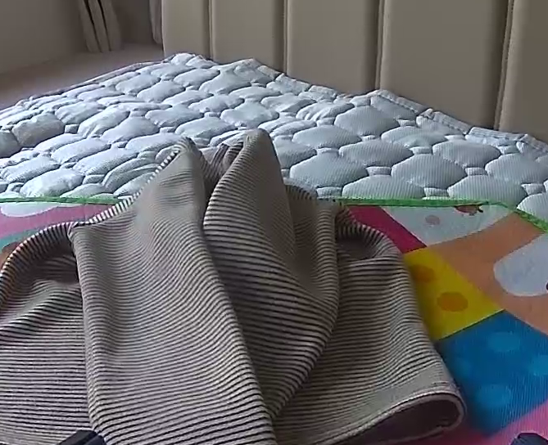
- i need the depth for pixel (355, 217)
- 0.549m, roughly.
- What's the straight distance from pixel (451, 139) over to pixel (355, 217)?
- approx 0.242m
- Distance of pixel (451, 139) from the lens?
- That's 0.719m.
